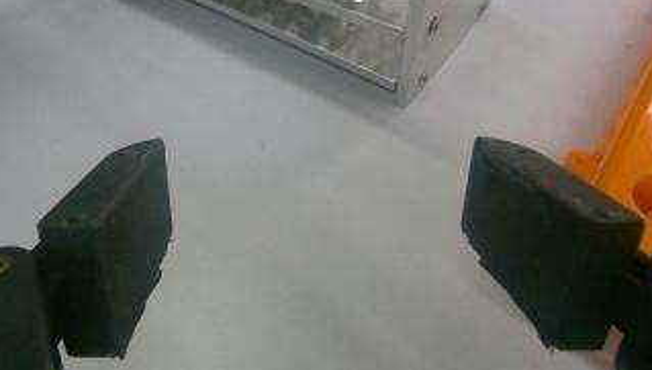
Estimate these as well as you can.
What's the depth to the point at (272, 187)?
~0.201 metres

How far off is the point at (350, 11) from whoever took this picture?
~0.204 metres

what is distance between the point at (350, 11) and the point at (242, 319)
~0.143 metres

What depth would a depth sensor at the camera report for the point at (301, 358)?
~0.160 metres

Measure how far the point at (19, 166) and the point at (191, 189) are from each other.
~0.095 metres

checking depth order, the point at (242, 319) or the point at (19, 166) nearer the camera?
The point at (242, 319)

